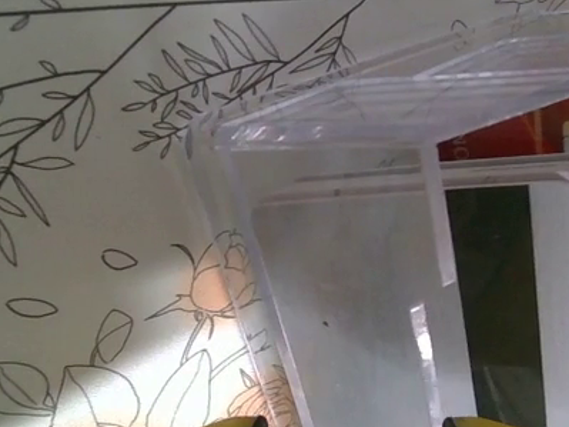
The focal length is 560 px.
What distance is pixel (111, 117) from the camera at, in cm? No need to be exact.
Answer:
Somewhere near 10 centimetres.
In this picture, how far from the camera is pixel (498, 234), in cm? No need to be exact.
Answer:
Its depth is about 8 centimetres.
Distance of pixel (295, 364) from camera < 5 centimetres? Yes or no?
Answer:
no
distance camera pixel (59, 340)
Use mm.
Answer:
100 millimetres.
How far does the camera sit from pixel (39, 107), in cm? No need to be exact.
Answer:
About 9 centimetres from the camera.
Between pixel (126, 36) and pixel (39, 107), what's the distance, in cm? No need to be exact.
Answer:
About 2 centimetres apart.
